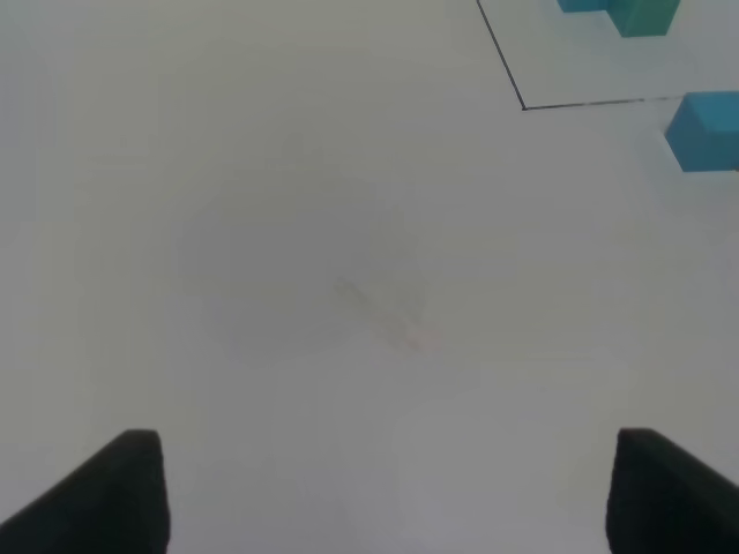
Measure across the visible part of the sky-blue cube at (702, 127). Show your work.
Physical size ≈ 5.5 cm
Opposite edges: (702, 92), (702, 171)
Size in pixels = 171 − 92 = 79 px
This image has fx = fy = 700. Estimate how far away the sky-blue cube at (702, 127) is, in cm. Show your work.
Depth = focal length × physical size / size in pixels = 700 × 5.5 / 79 = 48.7 cm
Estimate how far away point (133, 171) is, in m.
0.46
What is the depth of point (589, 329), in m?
0.42
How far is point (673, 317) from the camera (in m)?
0.43
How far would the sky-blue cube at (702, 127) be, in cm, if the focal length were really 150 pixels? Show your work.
Depth = focal length × physical size / size in pixels = 150 × 5.5 / 79 = 10.4 cm
